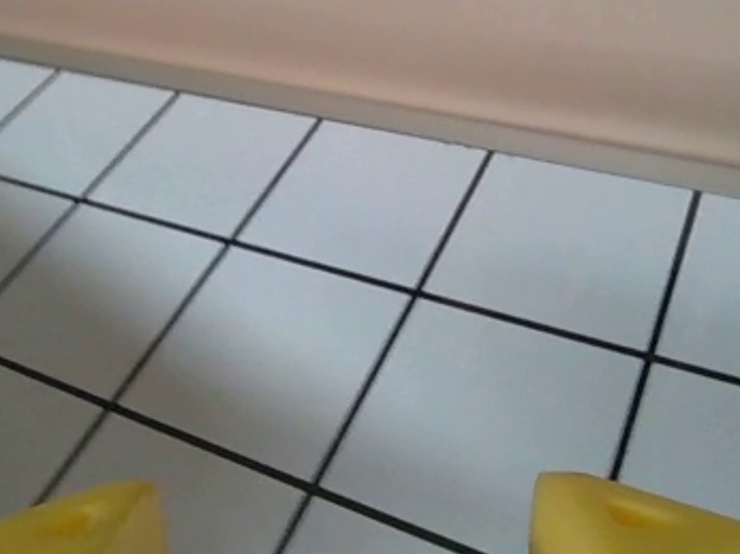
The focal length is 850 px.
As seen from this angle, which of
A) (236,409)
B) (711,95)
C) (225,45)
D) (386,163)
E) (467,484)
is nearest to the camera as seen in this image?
(467,484)

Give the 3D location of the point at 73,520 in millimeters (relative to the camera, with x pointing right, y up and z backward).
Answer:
(-28, -23, -80)

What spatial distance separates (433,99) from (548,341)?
17.6 cm

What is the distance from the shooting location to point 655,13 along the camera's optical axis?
381 mm

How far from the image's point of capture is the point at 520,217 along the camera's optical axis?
0.399 m

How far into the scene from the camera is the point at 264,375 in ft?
1.183

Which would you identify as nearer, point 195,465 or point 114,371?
point 195,465

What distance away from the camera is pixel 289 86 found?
1.616ft

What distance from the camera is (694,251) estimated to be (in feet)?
1.220

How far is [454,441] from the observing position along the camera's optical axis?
32.9cm

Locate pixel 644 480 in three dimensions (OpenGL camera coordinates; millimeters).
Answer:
(97, -71, -309)

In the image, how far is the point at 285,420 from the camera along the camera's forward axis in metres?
0.344

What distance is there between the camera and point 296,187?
43.5cm

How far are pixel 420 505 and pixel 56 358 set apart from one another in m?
0.180

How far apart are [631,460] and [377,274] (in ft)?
0.442

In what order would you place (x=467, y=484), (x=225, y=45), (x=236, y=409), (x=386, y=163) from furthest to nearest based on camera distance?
(x=225, y=45) → (x=386, y=163) → (x=236, y=409) → (x=467, y=484)

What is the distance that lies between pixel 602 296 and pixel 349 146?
0.159 meters

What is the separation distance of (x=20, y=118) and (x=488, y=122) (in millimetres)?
290

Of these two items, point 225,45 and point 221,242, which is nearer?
point 221,242

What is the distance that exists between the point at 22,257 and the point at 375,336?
7.71 inches

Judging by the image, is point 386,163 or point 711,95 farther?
point 386,163

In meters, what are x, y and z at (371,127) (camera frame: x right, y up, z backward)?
(0.000, 0.082, -0.459)

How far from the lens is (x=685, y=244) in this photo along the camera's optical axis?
1.229 feet
